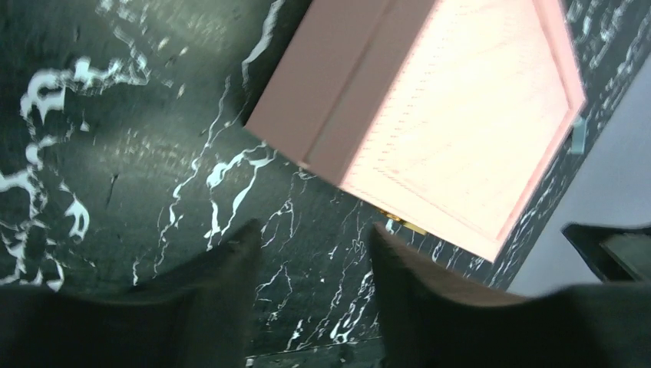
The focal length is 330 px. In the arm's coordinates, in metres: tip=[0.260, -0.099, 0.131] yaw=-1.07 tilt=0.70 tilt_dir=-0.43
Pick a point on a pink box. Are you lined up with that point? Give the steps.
Pink box: at (421, 103)
Going straight down, the gripper lands at: (222, 148)
Error right in the picture ≈ 0.071 m
Error up in the picture ≈ 0.044 m
Picture right, in the arm's axes = (cos(yaw), sin(yaw)) = (cos(-1.07), sin(-1.07)) = (0.480, -0.877)
Picture up, in the arm's axes = (-sin(yaw), cos(yaw)) = (0.877, 0.480)
Move = error right × picture right + error up × picture up = 0.071 × (0.480, -0.877) + 0.044 × (0.877, 0.480) = (0.073, -0.041) m
Target = tip + move = (0.260, -0.099) + (0.073, -0.041) = (0.333, -0.140) m
Length of the move = √(0.073² + (-0.041)²) = 0.084 m
Lined up (within 0.02 m)? 0.084 ≥ 0.02, so no
